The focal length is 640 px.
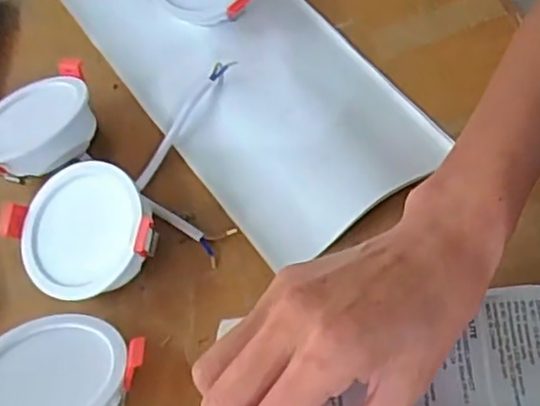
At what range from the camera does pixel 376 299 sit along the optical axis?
0.232 m

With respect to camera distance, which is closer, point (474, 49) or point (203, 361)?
point (203, 361)

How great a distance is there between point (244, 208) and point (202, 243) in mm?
30

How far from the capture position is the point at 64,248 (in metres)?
0.357

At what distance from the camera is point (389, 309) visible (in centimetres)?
22.9

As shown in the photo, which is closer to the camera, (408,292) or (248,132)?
(408,292)

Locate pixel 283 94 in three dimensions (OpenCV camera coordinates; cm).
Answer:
(1.0, -6.7, 40.6)

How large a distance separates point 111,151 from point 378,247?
0.219 m

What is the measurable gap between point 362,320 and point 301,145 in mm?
179

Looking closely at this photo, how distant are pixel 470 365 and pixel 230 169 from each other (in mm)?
180

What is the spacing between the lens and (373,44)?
423 mm

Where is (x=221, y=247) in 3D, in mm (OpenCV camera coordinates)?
(-26, 25, 366)

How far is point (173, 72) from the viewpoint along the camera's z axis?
431 millimetres

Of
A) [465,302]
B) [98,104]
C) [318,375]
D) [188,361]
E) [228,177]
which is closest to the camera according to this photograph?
[318,375]

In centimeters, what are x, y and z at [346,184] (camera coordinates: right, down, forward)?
(4.4, -1.1, 36.7)

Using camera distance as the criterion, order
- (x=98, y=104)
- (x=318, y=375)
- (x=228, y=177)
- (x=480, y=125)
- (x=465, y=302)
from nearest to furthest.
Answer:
(x=318, y=375) < (x=465, y=302) < (x=480, y=125) < (x=228, y=177) < (x=98, y=104)

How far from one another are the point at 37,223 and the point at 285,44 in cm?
18.6

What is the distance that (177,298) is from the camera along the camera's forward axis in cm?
35.8

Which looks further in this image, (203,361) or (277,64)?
(277,64)

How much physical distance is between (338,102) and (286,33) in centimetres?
7.1

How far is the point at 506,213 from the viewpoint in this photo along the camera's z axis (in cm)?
26.3

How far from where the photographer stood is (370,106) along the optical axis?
392 mm

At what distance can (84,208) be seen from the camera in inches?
14.13
